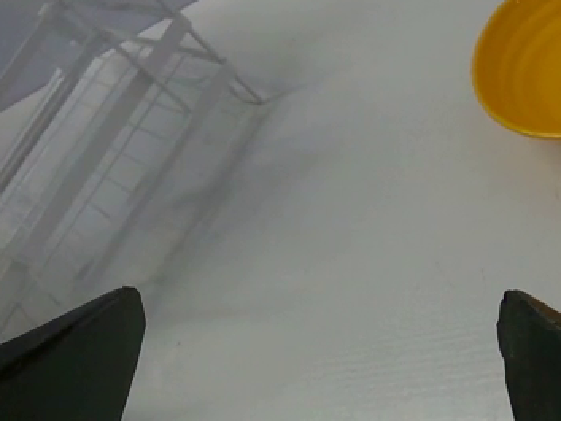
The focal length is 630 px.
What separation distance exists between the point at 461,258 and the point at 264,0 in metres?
0.384

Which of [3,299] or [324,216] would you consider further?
[3,299]

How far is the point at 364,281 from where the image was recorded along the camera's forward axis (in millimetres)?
398

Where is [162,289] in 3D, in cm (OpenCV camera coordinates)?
(-9.5, 6.5, 51.9)

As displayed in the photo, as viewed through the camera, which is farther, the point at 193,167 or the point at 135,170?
the point at 135,170

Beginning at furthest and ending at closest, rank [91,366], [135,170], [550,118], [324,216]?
[135,170], [324,216], [550,118], [91,366]

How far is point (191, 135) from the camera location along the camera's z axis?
60.1cm

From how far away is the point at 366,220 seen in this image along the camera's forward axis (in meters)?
0.421

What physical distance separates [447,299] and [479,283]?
2.1 centimetres

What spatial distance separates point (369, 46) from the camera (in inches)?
19.84

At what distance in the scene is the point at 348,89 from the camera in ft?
1.626

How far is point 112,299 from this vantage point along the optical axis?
138 mm

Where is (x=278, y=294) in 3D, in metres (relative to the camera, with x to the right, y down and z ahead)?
(0.000, 0.059, 0.438)

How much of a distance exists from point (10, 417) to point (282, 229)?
375 millimetres

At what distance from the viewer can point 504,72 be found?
1.184 ft

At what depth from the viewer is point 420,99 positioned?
44.3cm

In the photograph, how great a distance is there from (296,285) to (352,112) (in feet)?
0.469

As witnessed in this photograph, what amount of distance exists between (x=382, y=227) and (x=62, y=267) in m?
0.359

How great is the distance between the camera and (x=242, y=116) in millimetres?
566

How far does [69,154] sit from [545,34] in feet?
1.782

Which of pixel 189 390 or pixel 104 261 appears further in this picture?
pixel 104 261

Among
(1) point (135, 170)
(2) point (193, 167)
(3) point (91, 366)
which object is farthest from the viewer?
(1) point (135, 170)

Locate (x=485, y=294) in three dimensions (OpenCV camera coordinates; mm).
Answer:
(116, 47, 342)
